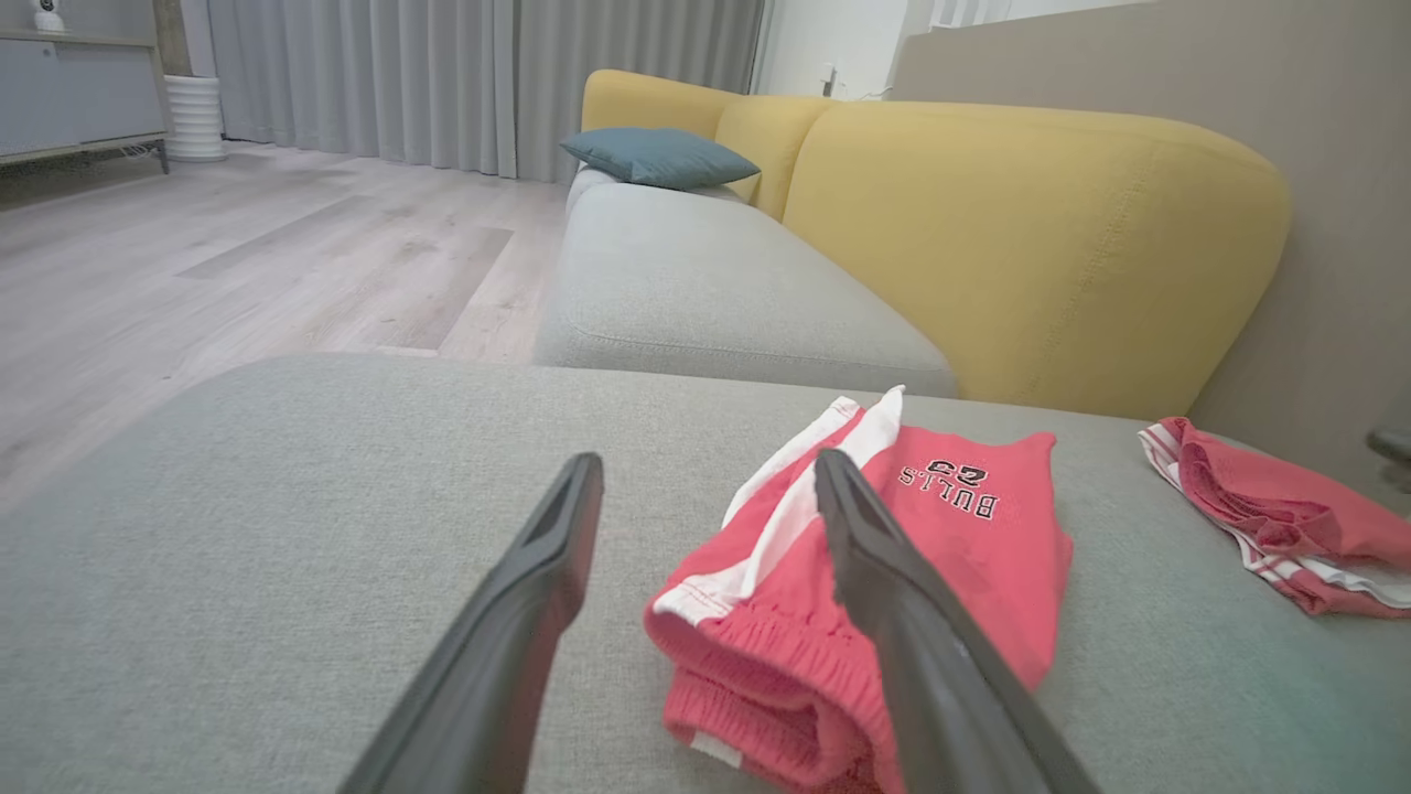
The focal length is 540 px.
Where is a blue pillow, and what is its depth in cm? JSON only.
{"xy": [659, 157], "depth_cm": 158.0}
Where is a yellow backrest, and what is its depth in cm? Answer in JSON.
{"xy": [1036, 242], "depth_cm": 67.3}
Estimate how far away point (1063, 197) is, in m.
0.642
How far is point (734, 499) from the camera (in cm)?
31.3
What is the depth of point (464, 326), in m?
1.352
